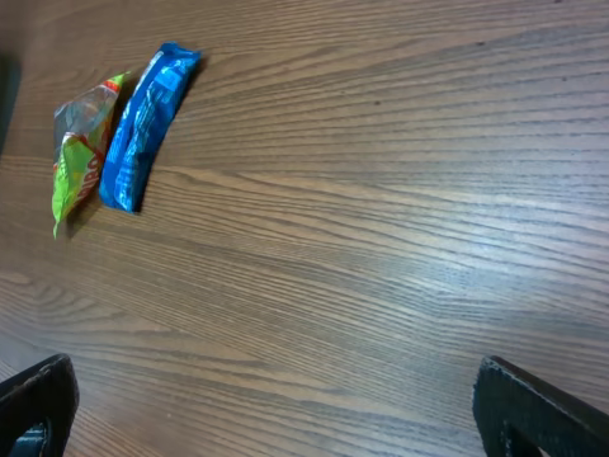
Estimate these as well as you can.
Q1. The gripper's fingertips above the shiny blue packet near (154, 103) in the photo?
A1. No.

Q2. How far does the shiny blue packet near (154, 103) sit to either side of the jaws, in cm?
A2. Measured left/right from the fingertips, the shiny blue packet near (154, 103) sits 12.6cm left.

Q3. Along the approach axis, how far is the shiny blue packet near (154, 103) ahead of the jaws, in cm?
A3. To be level with the shiny blue packet near (154, 103), the gripper must still advance 36.9cm.

